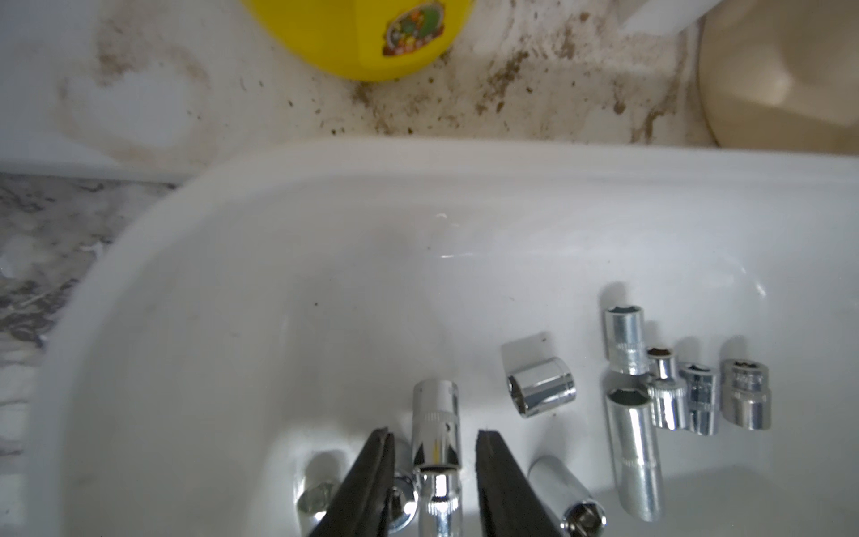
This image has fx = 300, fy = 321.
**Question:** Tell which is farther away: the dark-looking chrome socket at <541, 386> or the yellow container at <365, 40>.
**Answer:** the dark-looking chrome socket

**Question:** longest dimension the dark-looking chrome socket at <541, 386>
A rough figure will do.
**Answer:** 1 in

